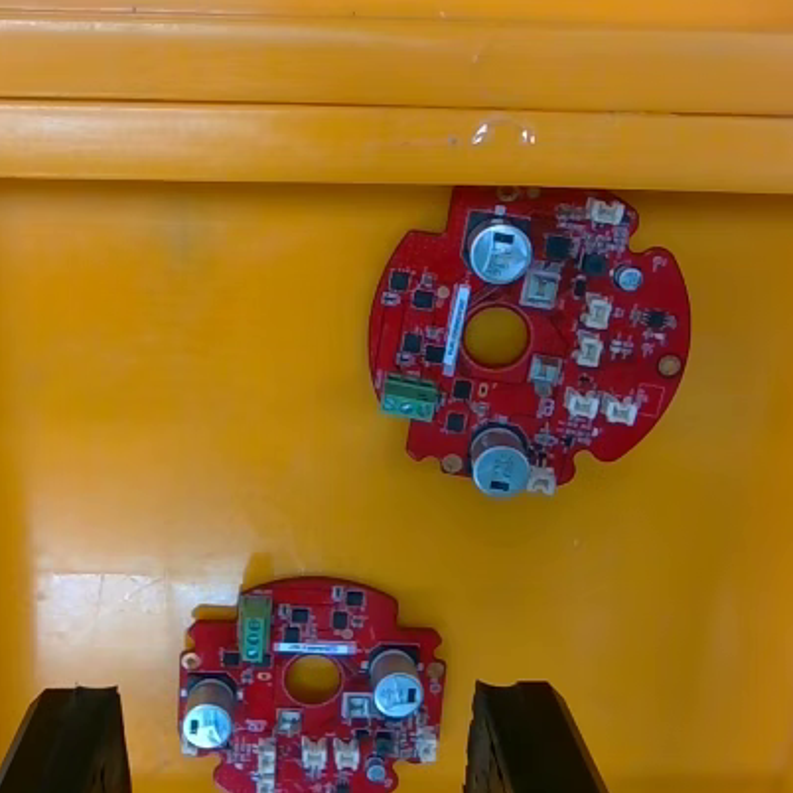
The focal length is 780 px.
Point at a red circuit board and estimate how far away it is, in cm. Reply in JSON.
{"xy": [352, 628], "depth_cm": 26.6}
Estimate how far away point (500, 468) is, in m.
0.223
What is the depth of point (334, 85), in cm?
15.2
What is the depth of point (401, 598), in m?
0.266
